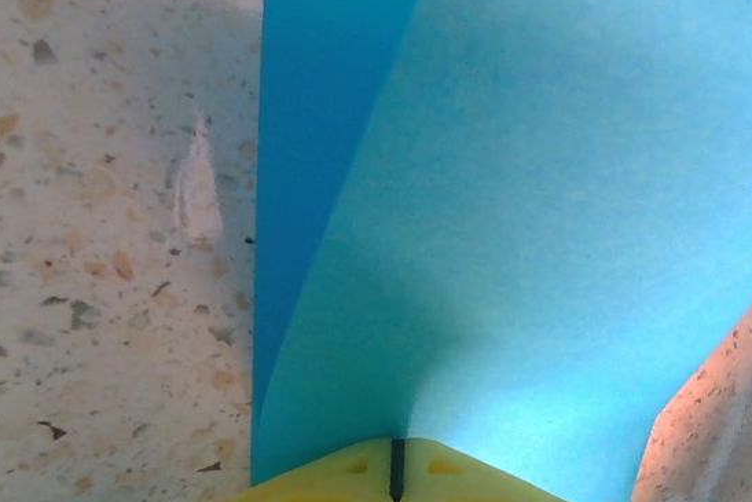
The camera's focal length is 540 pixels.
How far in front of the tool tip does the paper seen at (587, 168) sit along the tool axis, ignoring sideways offset? roughly 2.4 cm
To center the gripper on the paper seen at (587, 168), go left or right? right
